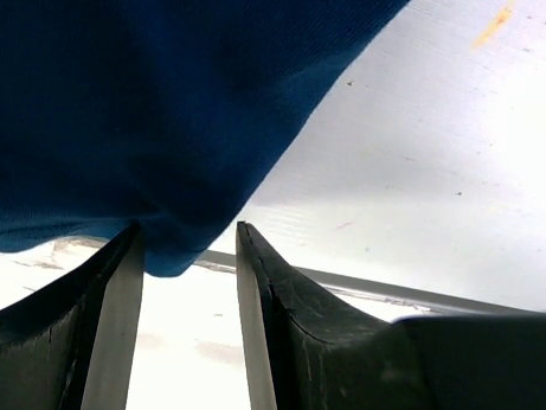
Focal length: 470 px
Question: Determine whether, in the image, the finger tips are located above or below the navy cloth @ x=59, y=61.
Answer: Below.

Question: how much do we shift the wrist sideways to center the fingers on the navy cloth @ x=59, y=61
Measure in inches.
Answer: Left by 0.8 inches.

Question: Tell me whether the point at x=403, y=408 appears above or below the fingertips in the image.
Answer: Below.

